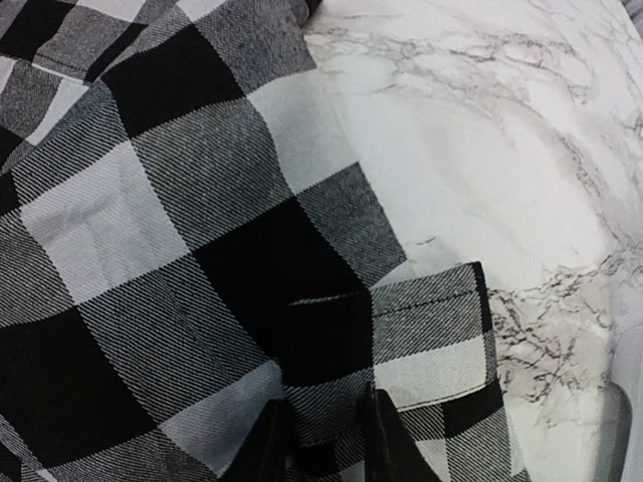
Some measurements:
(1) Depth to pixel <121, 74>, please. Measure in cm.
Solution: 9.4 centimetres.
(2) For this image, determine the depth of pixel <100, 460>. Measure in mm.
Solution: 79 millimetres.
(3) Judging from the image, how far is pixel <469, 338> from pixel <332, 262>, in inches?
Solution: 2.0 inches.
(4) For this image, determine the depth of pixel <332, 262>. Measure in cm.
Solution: 11.2 centimetres.
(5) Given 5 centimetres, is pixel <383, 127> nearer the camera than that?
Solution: No.
